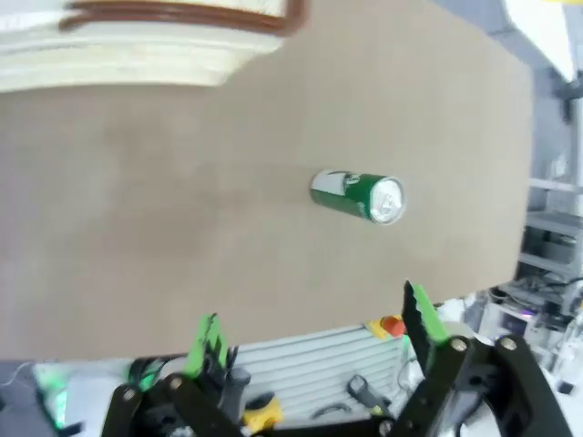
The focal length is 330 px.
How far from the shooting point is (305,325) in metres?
0.493

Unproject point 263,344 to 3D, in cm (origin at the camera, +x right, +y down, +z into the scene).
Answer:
(-6.8, 22.4, 63.3)

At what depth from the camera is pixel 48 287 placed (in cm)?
31.5

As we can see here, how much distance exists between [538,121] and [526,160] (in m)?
2.855

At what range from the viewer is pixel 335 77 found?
42.7 cm

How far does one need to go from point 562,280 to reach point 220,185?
109.03 inches

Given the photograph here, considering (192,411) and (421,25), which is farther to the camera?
(421,25)

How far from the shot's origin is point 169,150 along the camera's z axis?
35.4 cm

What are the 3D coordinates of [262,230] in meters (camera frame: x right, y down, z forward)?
(-0.046, -0.003, 0.430)

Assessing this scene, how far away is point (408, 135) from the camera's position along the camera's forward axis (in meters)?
0.507

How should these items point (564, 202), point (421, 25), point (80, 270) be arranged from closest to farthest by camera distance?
point (80, 270), point (421, 25), point (564, 202)

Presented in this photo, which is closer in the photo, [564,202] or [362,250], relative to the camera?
[362,250]

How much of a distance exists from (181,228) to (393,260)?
35.3 centimetres

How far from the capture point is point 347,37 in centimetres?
42.1

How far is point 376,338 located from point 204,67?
70.4 cm

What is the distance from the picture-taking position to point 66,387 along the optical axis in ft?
1.478

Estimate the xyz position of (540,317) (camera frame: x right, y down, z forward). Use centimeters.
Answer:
(192.6, 66.9, 205.2)

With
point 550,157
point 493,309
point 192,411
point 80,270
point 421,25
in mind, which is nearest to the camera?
point 192,411

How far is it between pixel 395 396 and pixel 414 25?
3.024 feet

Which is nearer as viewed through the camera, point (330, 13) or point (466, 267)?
point (330, 13)

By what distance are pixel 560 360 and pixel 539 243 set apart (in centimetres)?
108.0

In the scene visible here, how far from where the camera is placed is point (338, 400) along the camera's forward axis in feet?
2.508

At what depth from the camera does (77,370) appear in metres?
0.460
